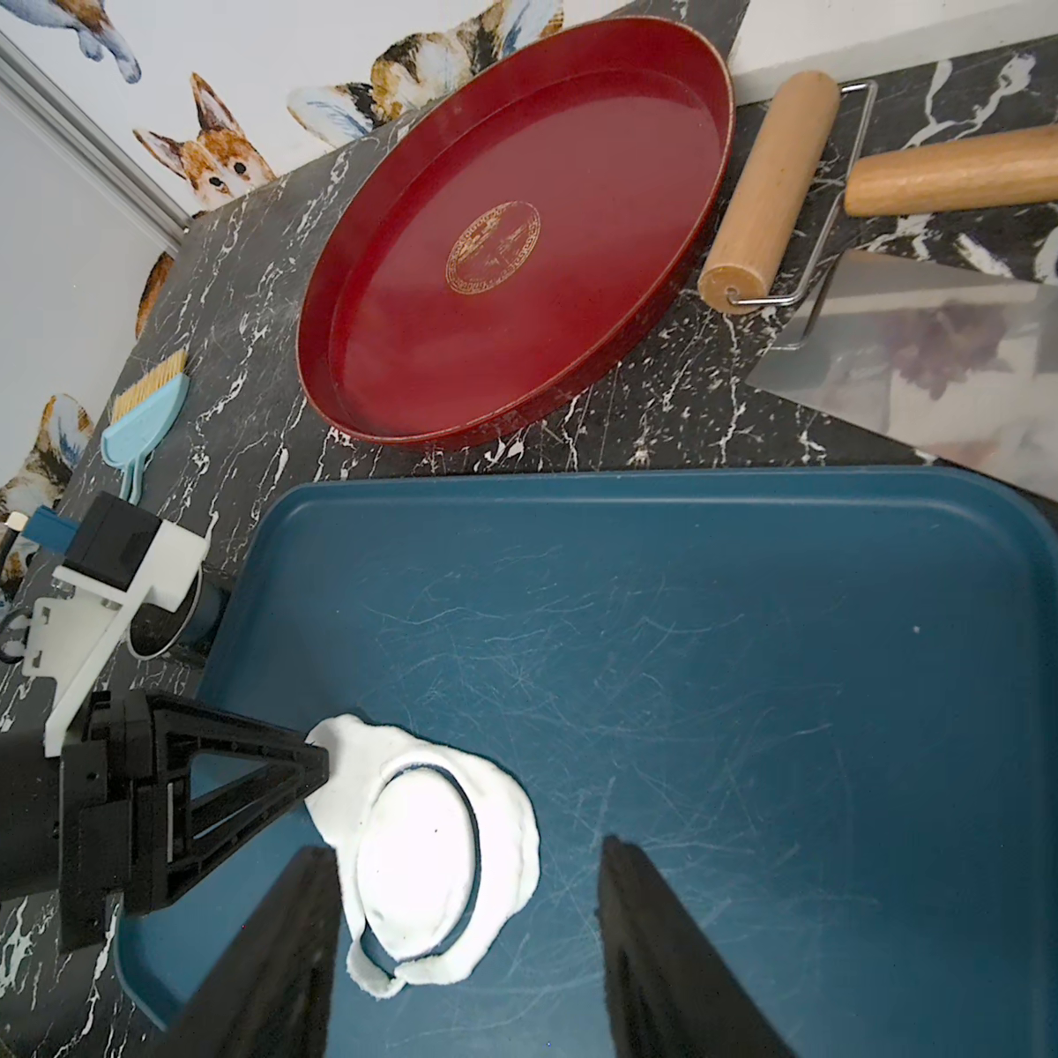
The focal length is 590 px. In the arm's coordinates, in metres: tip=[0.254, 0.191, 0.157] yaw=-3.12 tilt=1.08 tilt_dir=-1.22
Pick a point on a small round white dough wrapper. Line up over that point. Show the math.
Small round white dough wrapper: at (415, 868)
Where the gripper would land: (683, 889)
Offset right in the picture ≈ -0.107 m
Offset up in the picture ≈ 0.007 m
Picture right, in the arm's axes = (cos(yaw), sin(yaw)) = (cos(-3.12), sin(-3.12)) = (-1.000, -0.022)
Picture up, in the arm's axes = (-sin(yaw), cos(yaw)) = (0.022, -1.000)
Move = offset right * picture right + offset up * picture up = -0.107 * (-1.000, -0.022) + 0.007 * (0.022, -1.000) = (0.107, -0.005) m
Goal = tip + move = (0.254, 0.191) + (0.107, -0.005) = (0.361, 0.186) m
Length of the move = sqrt(0.107^2 + (-0.005)^2) = 0.107 m
Lined up already (within 0.02 m)? 0.107 >= 0.02, so no
